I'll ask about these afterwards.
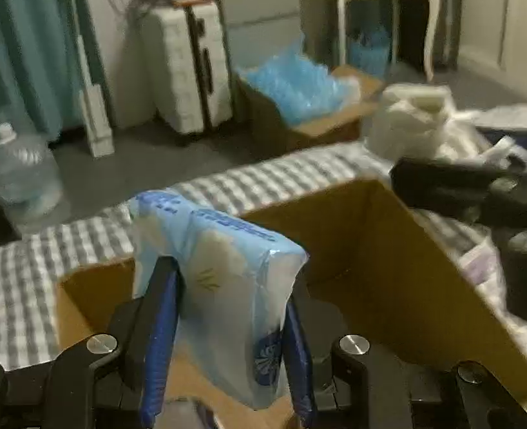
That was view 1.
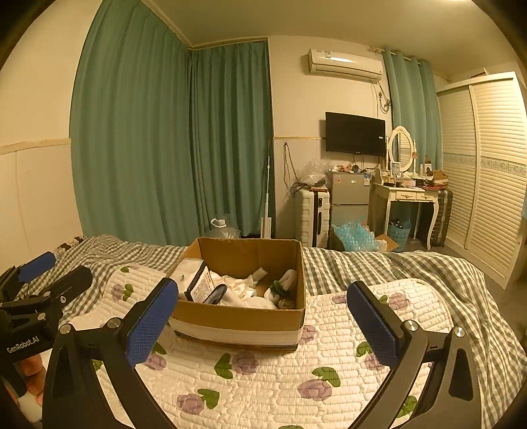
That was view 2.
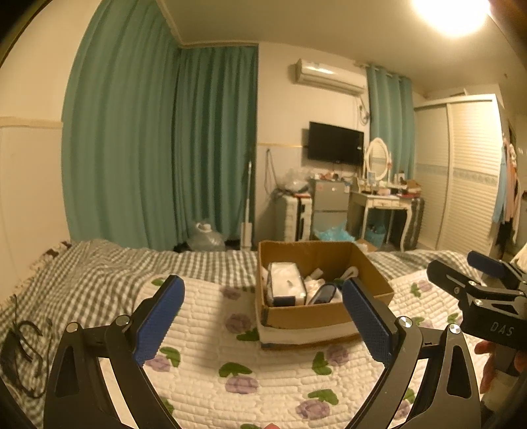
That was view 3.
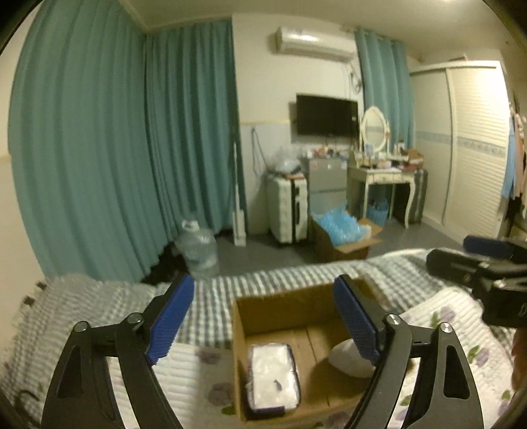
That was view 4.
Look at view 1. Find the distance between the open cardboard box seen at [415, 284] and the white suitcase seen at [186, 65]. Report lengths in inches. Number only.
58.0
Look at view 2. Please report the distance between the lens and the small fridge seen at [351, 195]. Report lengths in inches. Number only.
67.5
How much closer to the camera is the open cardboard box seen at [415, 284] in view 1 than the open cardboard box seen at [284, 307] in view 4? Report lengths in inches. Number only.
1.6
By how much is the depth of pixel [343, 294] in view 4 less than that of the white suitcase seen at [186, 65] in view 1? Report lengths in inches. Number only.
55.7
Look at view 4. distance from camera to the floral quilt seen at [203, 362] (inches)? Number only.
10.1
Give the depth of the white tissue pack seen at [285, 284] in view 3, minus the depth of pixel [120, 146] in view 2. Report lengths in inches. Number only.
-27.5
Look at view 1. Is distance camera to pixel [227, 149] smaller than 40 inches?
no
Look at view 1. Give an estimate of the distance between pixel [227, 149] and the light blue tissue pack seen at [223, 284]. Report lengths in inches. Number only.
64.6
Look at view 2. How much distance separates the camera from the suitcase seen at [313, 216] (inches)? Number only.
69.4
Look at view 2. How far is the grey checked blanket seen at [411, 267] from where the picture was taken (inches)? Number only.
14.9
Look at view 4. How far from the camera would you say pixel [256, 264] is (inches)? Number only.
65.5
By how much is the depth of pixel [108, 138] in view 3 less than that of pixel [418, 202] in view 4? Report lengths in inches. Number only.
44.7
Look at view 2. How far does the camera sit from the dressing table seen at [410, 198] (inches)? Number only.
63.6
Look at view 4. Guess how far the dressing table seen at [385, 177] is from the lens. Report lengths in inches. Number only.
69.7
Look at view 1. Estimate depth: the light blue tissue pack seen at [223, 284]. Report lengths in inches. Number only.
3.8
